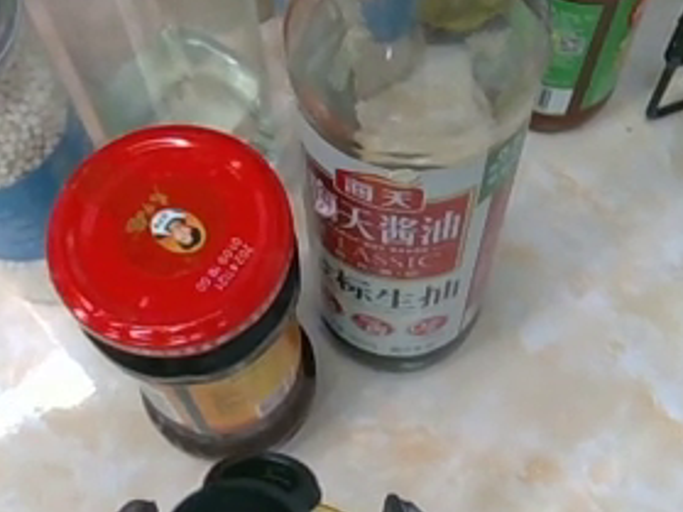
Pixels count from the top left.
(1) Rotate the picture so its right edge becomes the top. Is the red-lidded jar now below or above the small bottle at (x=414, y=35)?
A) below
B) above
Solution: A
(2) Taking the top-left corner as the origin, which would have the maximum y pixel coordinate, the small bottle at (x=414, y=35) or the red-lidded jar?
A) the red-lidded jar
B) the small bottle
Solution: A
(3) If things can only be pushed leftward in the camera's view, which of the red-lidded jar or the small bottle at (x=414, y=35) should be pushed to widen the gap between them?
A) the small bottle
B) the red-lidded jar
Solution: B
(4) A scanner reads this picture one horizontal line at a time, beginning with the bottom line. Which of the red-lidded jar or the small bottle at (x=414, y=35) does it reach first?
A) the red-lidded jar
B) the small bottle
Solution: A
